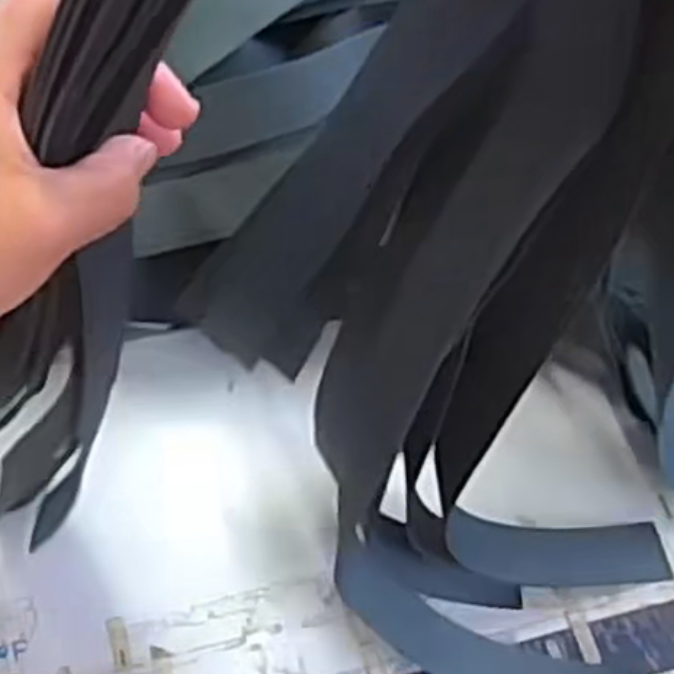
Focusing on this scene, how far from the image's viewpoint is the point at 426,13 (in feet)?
1.162

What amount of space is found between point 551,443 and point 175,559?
0.791 feet

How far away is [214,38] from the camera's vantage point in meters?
0.621

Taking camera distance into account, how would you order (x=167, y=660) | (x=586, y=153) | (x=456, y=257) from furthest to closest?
(x=167, y=660) → (x=456, y=257) → (x=586, y=153)

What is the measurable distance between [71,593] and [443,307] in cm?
33.6

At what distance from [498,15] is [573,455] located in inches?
15.35

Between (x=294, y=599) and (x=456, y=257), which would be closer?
(x=456, y=257)

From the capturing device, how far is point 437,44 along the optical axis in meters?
0.353

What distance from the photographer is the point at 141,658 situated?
1.938 ft

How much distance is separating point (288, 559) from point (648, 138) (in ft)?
1.281

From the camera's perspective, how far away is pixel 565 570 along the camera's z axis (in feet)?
2.088

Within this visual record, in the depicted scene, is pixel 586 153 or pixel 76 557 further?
pixel 76 557

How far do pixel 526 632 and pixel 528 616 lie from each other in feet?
0.035

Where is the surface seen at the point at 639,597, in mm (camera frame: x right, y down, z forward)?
(178, 154, 628)

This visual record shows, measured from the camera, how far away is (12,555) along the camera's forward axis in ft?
2.021

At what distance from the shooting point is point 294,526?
63.9 centimetres

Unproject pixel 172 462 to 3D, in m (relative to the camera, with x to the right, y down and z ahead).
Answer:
(-0.103, 0.079, 0.660)

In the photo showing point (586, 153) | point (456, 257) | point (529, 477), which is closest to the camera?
point (586, 153)

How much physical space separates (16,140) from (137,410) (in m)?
0.377

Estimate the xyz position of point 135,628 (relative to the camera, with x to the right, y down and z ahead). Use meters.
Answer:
(-0.116, 0.167, 0.598)

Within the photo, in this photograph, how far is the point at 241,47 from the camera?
61.4 centimetres

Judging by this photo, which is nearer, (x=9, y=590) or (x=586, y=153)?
(x=586, y=153)

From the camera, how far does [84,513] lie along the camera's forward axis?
2.062ft
